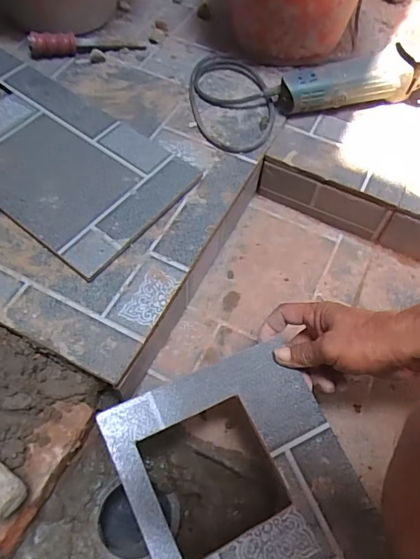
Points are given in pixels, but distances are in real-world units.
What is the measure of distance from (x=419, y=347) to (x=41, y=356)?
384 millimetres

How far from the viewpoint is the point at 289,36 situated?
0.667 metres

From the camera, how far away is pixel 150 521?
1.241ft

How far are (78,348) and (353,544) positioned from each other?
1.067 feet

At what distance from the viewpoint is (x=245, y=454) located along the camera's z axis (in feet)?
1.636

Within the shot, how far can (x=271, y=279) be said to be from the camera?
61.1cm

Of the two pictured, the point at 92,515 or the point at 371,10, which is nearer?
the point at 92,515

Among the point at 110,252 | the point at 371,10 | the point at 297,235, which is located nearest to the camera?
the point at 110,252

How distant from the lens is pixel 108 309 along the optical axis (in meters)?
0.493

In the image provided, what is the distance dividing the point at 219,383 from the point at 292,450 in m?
0.095

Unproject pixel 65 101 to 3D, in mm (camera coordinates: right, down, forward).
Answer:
(-210, -260, 639)

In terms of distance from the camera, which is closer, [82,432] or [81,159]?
[82,432]

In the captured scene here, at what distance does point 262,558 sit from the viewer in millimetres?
380

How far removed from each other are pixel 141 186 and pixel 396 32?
57.2 cm

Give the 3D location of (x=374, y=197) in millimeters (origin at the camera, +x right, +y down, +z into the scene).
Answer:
(217, -109, 579)

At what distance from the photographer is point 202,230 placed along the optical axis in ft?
1.797

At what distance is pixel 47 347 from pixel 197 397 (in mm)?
172

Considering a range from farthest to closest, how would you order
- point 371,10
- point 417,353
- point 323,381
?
point 371,10 > point 323,381 > point 417,353

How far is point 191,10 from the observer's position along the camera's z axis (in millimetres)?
807

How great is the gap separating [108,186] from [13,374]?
0.256m

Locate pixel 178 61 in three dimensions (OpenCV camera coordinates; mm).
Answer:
(-52, -362, 728)

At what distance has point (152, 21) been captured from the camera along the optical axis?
0.777 meters
